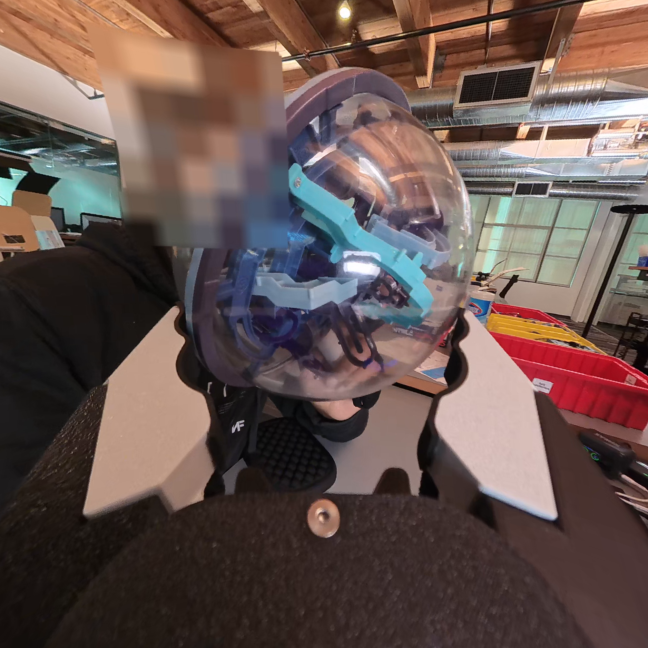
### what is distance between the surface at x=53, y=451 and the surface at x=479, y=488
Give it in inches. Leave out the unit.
3.8

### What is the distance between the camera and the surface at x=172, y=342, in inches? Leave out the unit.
3.9

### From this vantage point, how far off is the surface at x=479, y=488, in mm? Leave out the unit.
59

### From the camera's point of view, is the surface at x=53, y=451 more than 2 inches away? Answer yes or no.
yes

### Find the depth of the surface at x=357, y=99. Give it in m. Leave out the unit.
0.106

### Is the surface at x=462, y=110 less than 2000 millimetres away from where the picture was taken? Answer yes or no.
no

